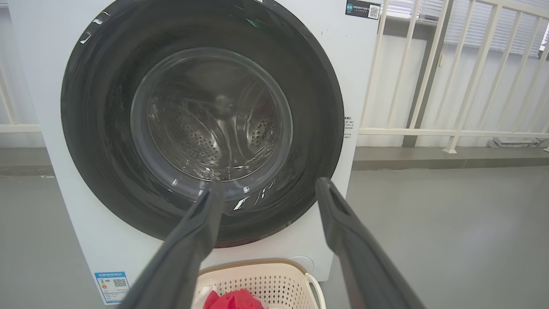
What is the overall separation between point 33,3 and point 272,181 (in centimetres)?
46.7

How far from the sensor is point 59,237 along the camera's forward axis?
750mm

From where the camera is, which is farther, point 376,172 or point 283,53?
point 376,172

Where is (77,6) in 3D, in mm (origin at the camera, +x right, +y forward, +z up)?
(-279, 303, 210)

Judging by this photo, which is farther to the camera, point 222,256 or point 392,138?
point 392,138

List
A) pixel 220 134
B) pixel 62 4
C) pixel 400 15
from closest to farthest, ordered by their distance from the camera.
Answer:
pixel 62 4 < pixel 220 134 < pixel 400 15

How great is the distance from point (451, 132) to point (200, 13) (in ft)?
5.643

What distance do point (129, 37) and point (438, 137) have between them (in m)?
1.842

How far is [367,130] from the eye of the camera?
133.4cm

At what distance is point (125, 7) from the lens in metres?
0.289

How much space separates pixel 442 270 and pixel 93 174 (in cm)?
93.7

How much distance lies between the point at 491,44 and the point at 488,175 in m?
0.805

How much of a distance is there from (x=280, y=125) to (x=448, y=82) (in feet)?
4.806

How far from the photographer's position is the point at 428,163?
1416 millimetres

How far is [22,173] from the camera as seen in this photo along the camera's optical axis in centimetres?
104.2

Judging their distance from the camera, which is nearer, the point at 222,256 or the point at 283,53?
the point at 283,53

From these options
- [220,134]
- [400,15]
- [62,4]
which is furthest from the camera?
[400,15]

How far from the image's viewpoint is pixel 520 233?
861 mm

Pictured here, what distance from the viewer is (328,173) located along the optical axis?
44.3cm

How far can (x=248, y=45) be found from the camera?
0.353 metres

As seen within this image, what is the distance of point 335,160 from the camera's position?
436 mm

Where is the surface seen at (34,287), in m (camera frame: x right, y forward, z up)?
(-0.635, 0.582, -0.351)

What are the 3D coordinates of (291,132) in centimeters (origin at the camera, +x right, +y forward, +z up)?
(3.2, 43.6, 4.2)
